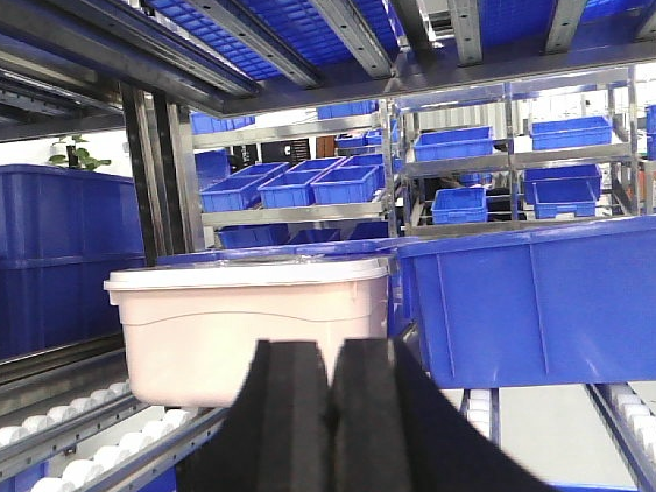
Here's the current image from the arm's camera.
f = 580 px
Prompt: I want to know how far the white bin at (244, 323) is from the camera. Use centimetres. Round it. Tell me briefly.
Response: The white bin at (244, 323) sits 60 cm from the camera.

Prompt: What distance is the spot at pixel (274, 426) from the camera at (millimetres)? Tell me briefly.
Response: The distance between the lens and the spot at pixel (274, 426) is 92 mm.

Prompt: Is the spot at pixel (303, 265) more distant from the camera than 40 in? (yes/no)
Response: No

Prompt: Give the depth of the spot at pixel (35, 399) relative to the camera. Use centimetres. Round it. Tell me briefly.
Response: Seen from the camera, the spot at pixel (35, 399) lies at a depth of 74 cm.

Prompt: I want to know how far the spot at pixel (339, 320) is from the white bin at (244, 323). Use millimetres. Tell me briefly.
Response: The distance from the spot at pixel (339, 320) to the white bin at (244, 323) is 99 mm.

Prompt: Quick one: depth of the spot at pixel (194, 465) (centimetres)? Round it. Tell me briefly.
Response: In camera coordinates, the spot at pixel (194, 465) has a depth of 8 cm.

